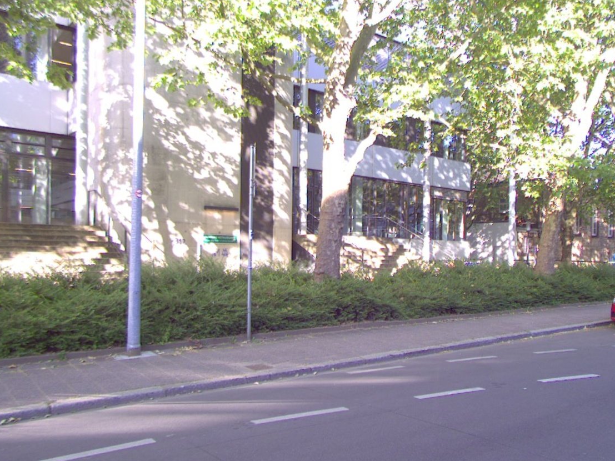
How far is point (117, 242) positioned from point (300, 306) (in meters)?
8.61

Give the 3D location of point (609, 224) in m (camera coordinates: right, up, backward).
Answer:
(29.25, 0.62, -52.55)

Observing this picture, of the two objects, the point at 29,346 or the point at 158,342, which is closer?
the point at 29,346

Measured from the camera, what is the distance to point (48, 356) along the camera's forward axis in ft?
24.5

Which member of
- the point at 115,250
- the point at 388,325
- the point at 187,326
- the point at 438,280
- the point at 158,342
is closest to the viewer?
the point at 158,342

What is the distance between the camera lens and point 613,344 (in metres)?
9.76

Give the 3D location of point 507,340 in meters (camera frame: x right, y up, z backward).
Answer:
(3.91, -2.06, -10.57)

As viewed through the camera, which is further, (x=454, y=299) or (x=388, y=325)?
(x=454, y=299)

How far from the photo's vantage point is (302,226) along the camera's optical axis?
21.5 metres

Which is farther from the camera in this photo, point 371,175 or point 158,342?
point 371,175

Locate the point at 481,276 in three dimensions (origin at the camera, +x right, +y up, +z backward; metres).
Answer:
(4.79, -1.21, -15.03)

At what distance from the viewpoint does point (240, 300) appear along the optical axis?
9654 mm

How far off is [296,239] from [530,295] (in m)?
9.25

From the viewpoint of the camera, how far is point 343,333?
10.1 metres

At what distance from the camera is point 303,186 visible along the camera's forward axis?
21.5 metres

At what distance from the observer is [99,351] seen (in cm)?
789

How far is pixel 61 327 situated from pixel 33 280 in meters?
1.37

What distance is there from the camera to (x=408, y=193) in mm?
37181

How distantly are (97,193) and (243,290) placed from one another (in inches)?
339

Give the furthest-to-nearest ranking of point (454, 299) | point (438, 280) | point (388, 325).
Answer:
point (438, 280) > point (454, 299) > point (388, 325)

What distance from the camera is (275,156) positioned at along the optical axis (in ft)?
64.4

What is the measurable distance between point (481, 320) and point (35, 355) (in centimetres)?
914

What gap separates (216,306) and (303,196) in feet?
40.7
